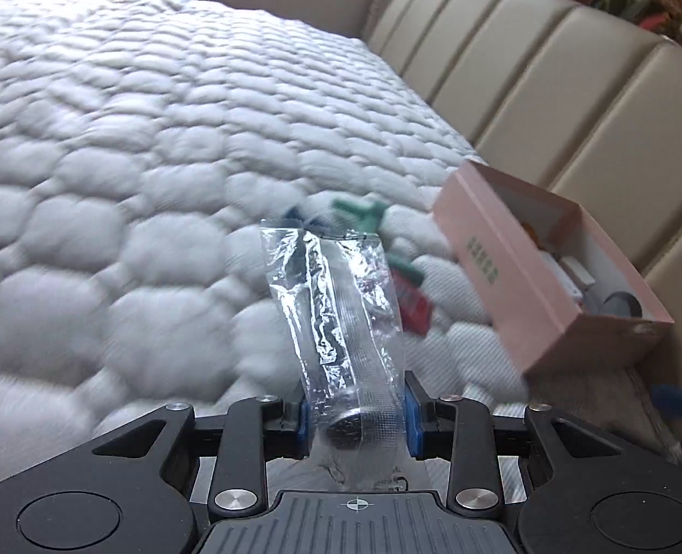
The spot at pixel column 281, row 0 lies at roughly 64.1 inches from the camera.
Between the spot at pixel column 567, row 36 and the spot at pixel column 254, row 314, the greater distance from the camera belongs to the spot at pixel column 567, row 36.
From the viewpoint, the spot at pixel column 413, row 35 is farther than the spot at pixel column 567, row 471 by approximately 32.1 inches.
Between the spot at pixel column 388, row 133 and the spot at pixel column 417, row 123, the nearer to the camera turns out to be the spot at pixel column 388, row 133.
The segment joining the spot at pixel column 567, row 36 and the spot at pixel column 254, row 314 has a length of 23.7 inches.
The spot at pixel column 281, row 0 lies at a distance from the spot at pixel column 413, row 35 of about 45.1 inches.
